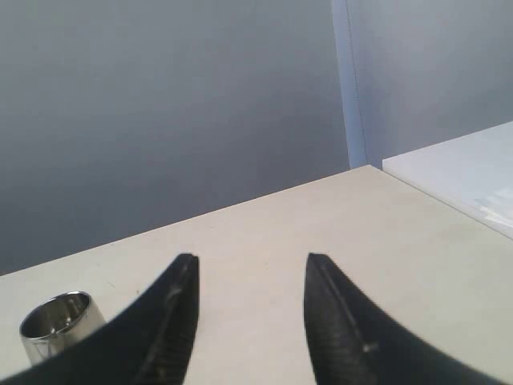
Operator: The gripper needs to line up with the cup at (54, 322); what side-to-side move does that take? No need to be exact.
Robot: Close to 20 cm left.
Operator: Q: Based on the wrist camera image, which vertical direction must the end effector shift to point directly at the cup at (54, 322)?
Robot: It's down.
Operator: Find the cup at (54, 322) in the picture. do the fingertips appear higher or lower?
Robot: In the picture, the fingertips appear higher than the cup at (54, 322).
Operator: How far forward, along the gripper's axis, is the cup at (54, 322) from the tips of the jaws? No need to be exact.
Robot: 23 cm from the fingertips.
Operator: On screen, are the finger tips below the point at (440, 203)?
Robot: Yes.
